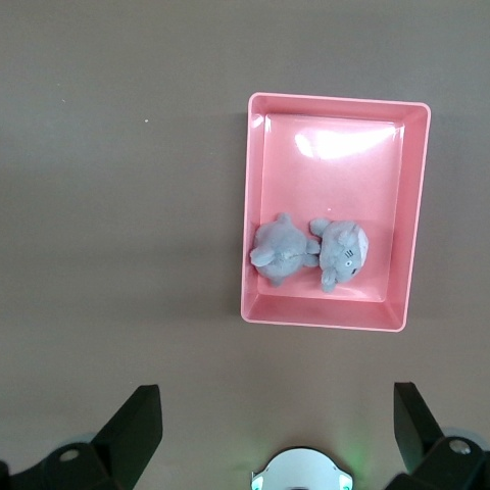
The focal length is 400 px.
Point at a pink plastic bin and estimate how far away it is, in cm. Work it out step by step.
Position in the image: (415, 213)
Edge pixels: (324, 327), (340, 98)
Apparent size = √((340 - 324)² + (327 - 98)²) = 230 px
Actual size ≈ 32.6 cm
Distance from the camera = focal length × actual size / apparent size = 400 × 32.6 / 230 = 56.7 cm
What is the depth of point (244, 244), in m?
0.561
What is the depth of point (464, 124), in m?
0.611
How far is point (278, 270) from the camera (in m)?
0.597
